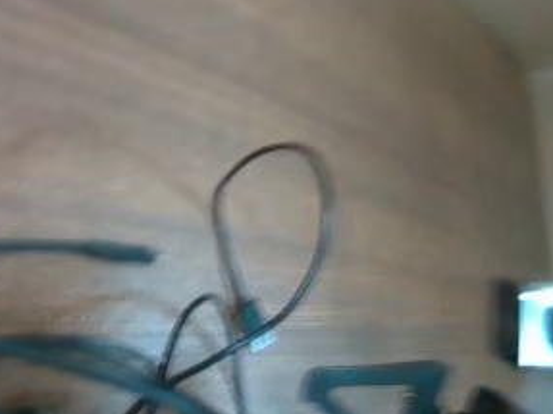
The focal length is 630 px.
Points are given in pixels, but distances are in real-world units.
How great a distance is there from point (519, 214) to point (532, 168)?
11.7 cm

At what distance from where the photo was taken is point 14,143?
0.948 ft

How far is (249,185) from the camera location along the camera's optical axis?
401mm

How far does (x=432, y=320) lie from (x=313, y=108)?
23.3cm

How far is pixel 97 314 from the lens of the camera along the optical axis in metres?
0.302

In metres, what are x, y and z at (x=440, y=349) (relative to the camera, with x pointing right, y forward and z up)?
(0.154, 0.567, -0.134)

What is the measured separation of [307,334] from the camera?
16.54 inches

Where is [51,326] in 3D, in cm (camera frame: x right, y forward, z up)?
(-9.7, 28.4, -5.3)

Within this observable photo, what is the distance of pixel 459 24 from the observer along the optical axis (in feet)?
2.430

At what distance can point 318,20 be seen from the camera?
0.498 m

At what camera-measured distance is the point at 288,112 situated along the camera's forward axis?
1.461 ft

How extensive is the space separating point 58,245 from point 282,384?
16.9 centimetres

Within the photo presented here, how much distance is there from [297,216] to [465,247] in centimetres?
29.1

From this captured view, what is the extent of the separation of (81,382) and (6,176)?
9.6 cm

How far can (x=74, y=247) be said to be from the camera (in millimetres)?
300

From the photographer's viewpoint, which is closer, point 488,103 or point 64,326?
point 64,326

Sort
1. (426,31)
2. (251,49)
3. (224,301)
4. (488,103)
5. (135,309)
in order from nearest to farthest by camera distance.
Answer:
1. (135,309)
2. (224,301)
3. (251,49)
4. (426,31)
5. (488,103)

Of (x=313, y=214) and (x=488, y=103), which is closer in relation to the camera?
(x=313, y=214)

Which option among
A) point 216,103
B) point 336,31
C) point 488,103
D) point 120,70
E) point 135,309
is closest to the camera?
point 135,309

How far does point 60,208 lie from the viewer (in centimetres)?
29.9

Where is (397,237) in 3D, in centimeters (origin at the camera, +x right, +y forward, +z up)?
(10.7, 53.8, -2.7)

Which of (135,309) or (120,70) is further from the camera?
(120,70)

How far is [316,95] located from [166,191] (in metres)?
0.174
